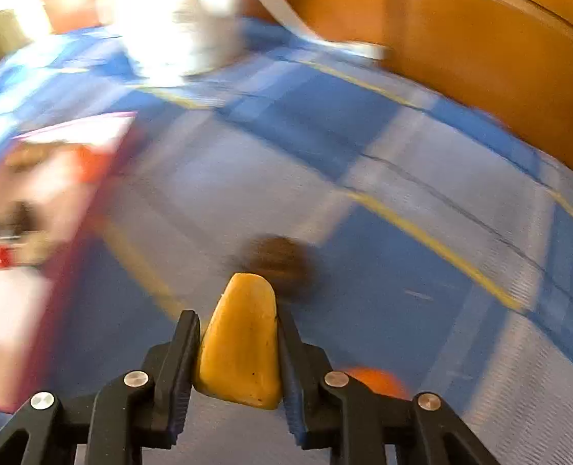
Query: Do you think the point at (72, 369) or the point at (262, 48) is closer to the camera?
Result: The point at (72, 369)
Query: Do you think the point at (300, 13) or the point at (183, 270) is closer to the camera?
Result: The point at (183, 270)
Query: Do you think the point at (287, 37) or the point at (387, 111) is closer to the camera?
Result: The point at (387, 111)
